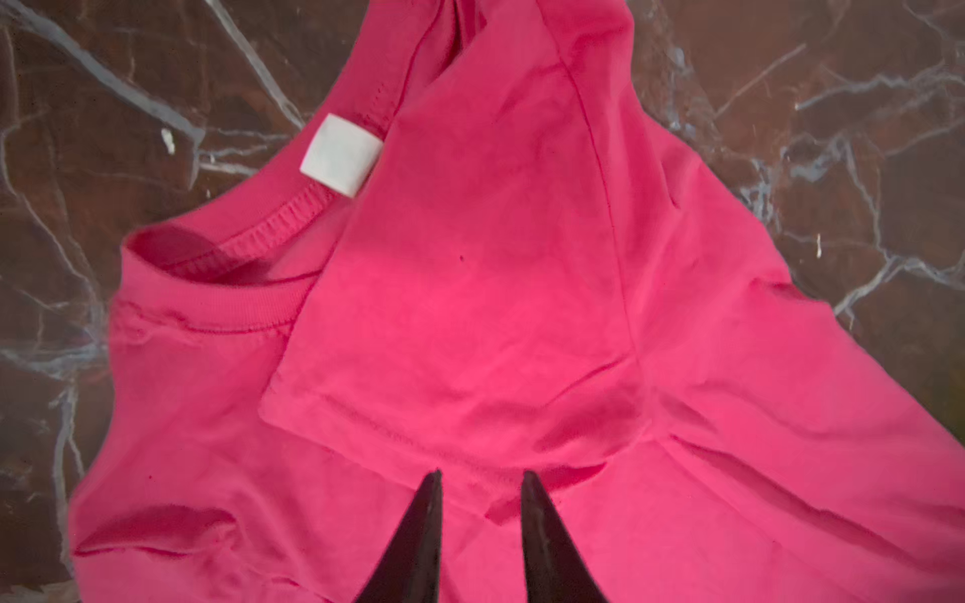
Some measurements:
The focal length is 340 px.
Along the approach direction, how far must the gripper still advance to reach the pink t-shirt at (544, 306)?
About 8.3 centimetres.
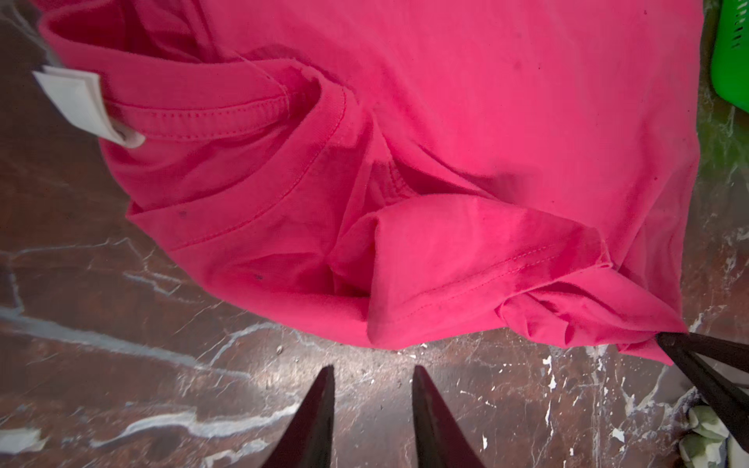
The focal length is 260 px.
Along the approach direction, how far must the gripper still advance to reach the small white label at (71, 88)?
About 4.2 centimetres.
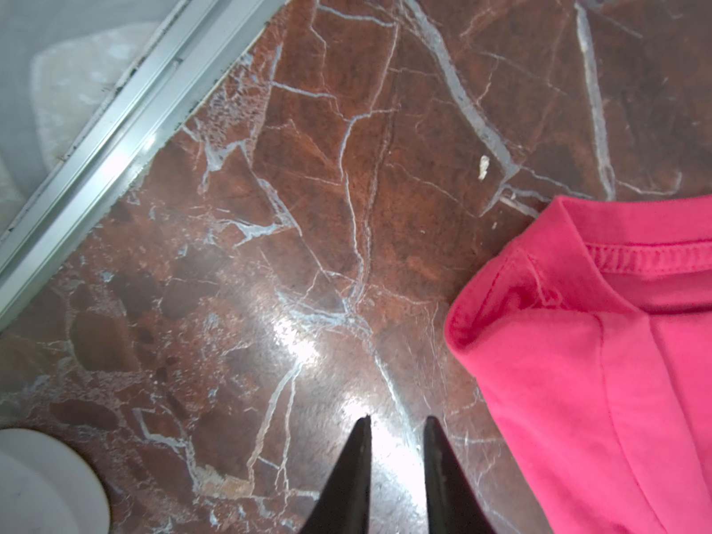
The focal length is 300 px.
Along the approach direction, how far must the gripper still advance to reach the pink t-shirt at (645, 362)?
About 3.0 centimetres.
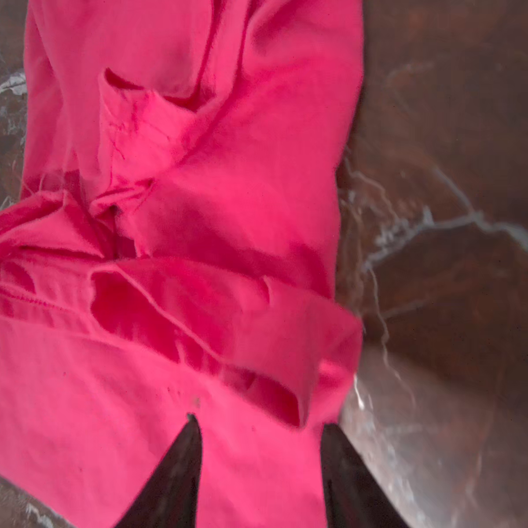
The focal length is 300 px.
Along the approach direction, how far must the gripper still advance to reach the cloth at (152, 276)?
About 4.8 centimetres.
